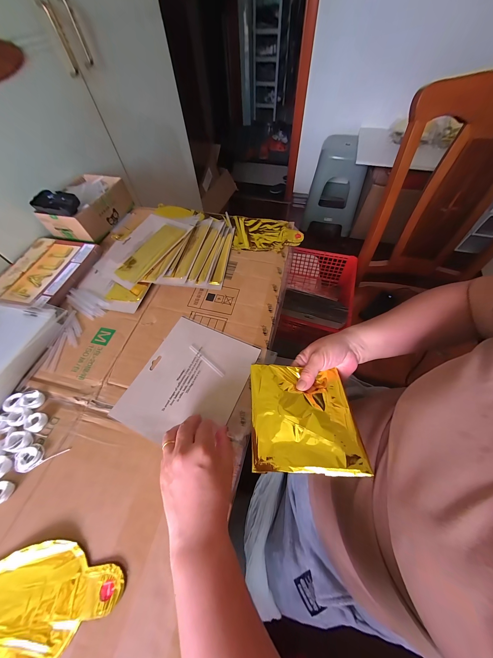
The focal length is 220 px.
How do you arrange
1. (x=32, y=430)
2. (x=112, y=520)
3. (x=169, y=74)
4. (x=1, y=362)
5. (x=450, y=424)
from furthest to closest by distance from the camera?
(x=169, y=74)
(x=1, y=362)
(x=32, y=430)
(x=112, y=520)
(x=450, y=424)

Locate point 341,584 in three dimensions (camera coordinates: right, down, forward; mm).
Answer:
(132, 355, 299)

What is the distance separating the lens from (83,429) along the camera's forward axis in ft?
1.030

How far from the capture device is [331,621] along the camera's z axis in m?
0.327

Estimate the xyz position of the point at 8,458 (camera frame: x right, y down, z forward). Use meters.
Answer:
(-0.328, 0.178, 0.296)

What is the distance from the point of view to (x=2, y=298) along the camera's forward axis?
1.420 feet

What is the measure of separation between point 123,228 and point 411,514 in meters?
0.731

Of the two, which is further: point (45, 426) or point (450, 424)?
point (45, 426)

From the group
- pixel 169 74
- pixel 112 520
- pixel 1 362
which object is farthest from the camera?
pixel 169 74

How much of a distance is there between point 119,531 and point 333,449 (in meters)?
0.273

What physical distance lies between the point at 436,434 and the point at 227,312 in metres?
0.329

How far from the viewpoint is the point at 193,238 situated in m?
0.498

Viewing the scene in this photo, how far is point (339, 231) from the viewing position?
1803mm

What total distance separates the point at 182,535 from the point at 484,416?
272 millimetres

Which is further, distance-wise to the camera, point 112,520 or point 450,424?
point 112,520

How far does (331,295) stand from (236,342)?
645 millimetres

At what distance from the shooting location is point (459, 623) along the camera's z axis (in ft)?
0.428

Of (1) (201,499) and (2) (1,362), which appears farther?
(2) (1,362)

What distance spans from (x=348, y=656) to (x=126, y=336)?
61.3 centimetres

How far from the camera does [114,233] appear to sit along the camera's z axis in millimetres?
557

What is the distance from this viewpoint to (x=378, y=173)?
4.536ft

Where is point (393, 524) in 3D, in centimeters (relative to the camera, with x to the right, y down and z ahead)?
(12.9, 17.1, 18.9)

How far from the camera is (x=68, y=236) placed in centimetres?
53.6
